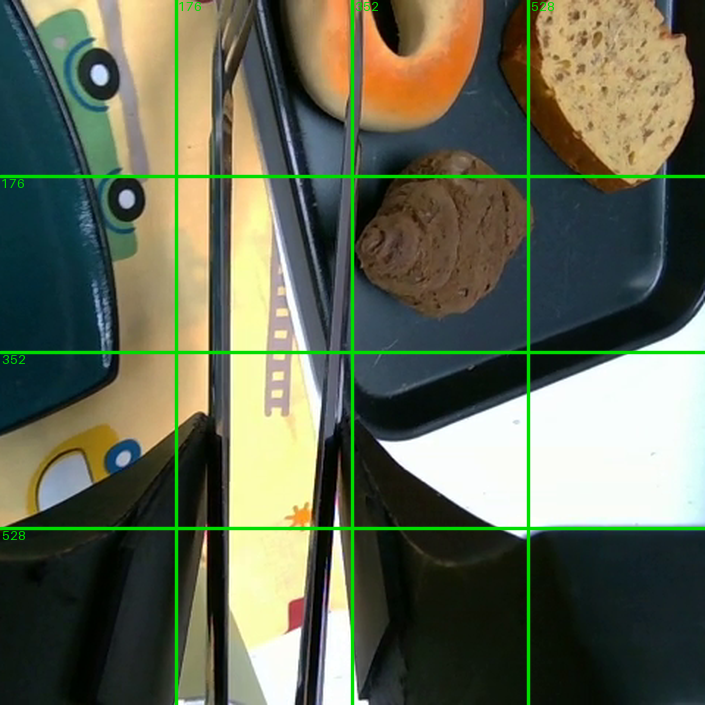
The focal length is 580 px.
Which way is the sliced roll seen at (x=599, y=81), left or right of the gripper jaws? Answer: right
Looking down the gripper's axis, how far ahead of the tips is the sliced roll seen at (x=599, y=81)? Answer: Around 19.0 cm forward.
